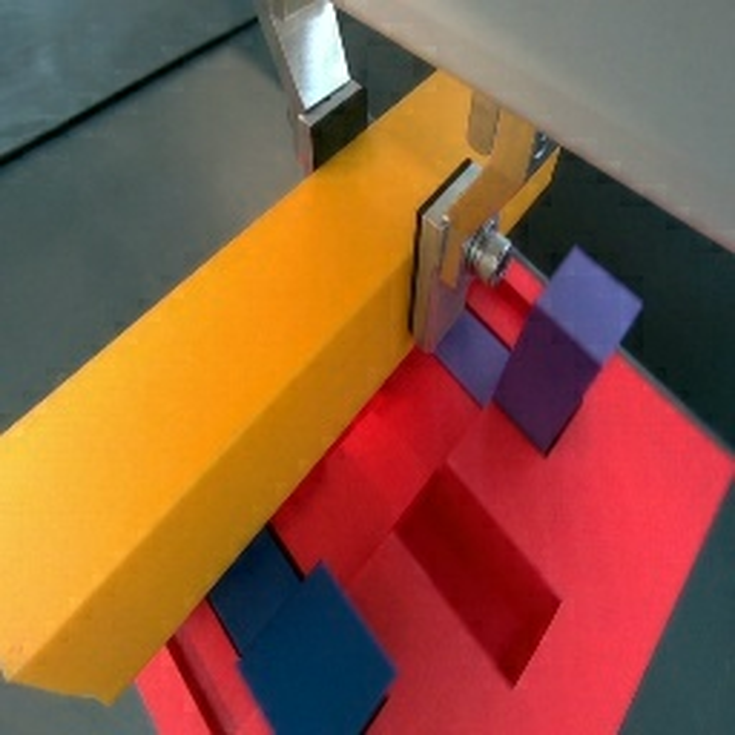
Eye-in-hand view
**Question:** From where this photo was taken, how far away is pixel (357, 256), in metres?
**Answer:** About 0.115 m from the camera.

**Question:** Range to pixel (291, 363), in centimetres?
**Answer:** That's 10.1 cm.

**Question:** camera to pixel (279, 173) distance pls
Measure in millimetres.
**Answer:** Its depth is about 344 mm.

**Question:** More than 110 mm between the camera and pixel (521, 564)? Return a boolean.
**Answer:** True

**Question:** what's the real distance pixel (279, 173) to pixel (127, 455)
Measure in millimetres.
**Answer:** I get 282 mm.

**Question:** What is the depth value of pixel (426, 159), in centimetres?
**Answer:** Maybe 13.2 cm.

